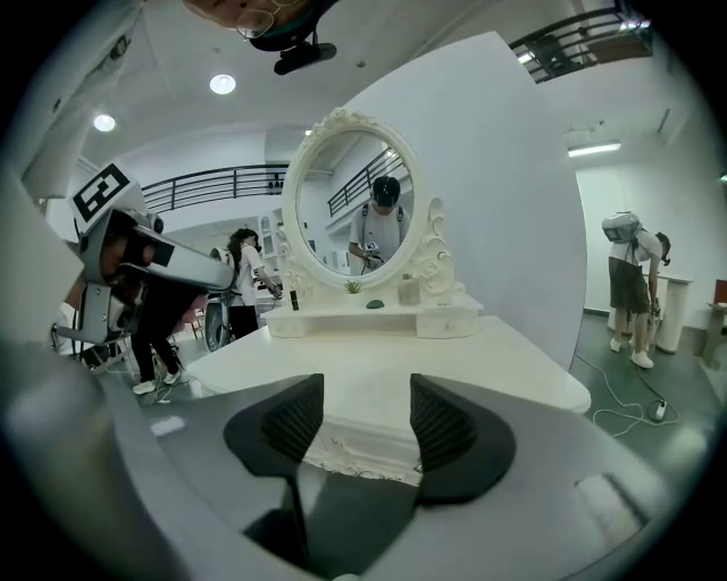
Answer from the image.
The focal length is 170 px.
Q: Checking: how far is the table at (367, 427) from the spot at pixel (395, 177)? Not visible? Then just say "null".
A: 68.5cm
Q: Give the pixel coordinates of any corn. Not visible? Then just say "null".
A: null
Q: closer to camera: the spot at pixel (431, 359) or the small knobbed drawer at (444, 328)? Not visible? Then just say "null".
A: the spot at pixel (431, 359)
